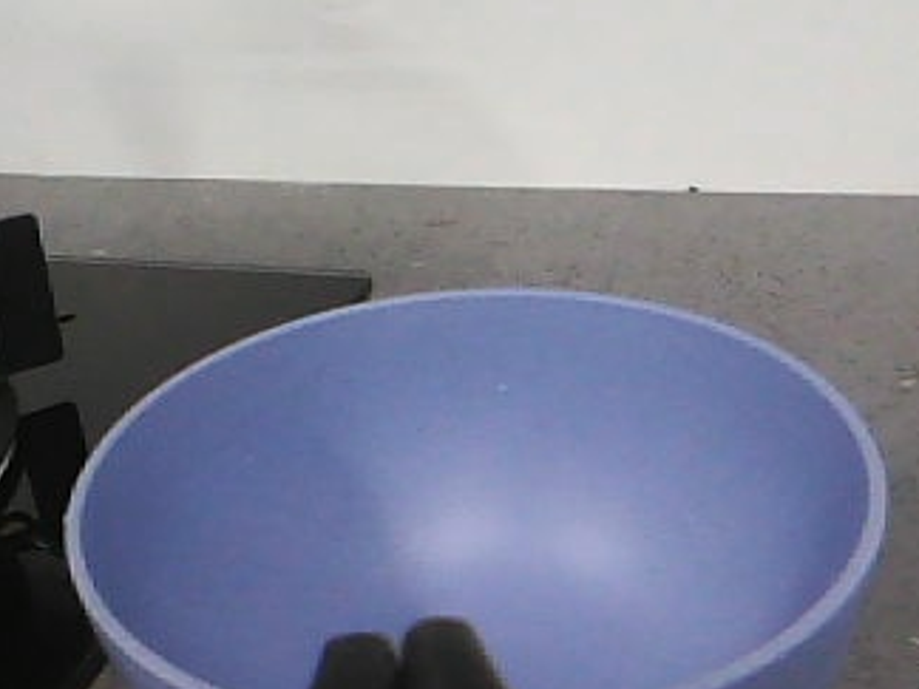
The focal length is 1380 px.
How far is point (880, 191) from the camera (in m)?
0.553
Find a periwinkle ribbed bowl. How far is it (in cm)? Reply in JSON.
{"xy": [616, 483], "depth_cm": 32.1}
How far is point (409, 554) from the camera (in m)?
0.328
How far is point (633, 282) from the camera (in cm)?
48.7
